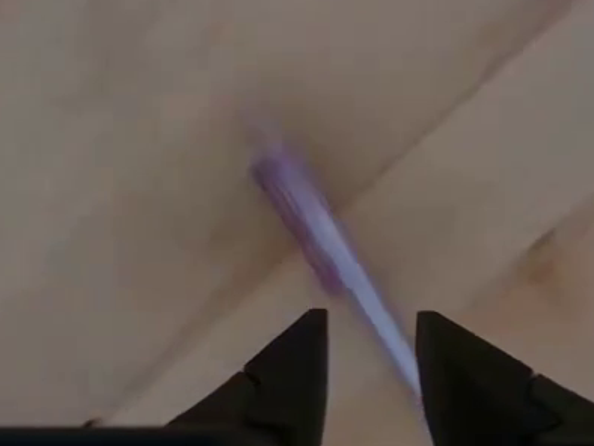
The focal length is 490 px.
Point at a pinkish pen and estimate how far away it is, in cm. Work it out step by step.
Position in the image: (323, 264)
Endpoints: (320, 281), (356, 257)
Apparent size = √((356 − 320)² + (281 − 257)²) = 43 px
True size ≈ 1.3 cm
Distance = focal length × true size ÷ apparent size = 490 × 1.3 ÷ 43 = 14.8 cm
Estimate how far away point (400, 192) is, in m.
0.144
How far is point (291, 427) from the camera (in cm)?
6.1
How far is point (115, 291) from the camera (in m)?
0.141
